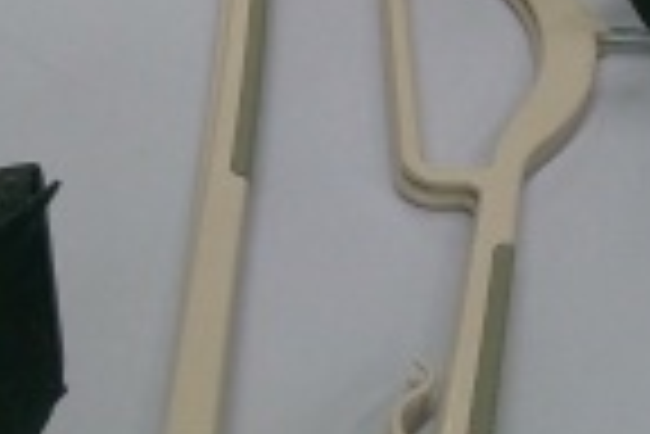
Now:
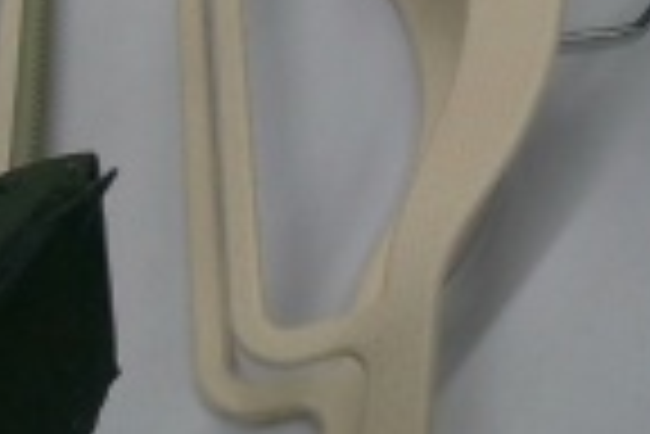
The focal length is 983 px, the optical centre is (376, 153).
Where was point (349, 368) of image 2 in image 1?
[484, 178]
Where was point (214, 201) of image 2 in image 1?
[396, 99]
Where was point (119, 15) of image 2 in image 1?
[336, 1]
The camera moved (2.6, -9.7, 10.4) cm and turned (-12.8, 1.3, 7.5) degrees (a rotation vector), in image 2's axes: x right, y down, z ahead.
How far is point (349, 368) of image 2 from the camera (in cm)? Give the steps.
Same point in image 1: (484, 178)
Lens distortion: small
Corrected for the turn = (484, 178) rotated by (12.8, -1.3, -7.5) degrees = (451, -57)
Shift in y = -57 - 368 = -425 px
Pixels from centre = -57 - 153 = -210 px
Depth = (focal length * move down - pixels from centre * move ahead) / shift = (983 * (-9.7) - (-210) * 10.4) / (-425) = (-9535.1 - (-2184)) / (-425) = -7351.1 / (-425) = 17.3 cm
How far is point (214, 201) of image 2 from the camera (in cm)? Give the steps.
Same point in image 1: (396, 99)
Lens distortion: small
Corrected for the turn = (396, 99) rotated by (12.8, -1.3, -7.5) degrees = (352, -128)
Shift in y = -128 - 201 = -329 px
Pixels from centre = -128 - 153 = -281 px
Depth = (focal length * move down - pixels from centre * move ahead) / shift = (983 * (-9.7) - (-281) * 10.4) / (-329) = (-9535.1 - (-2922.4)) / (-329) = -6612.7 / (-329) = 20.1 cm
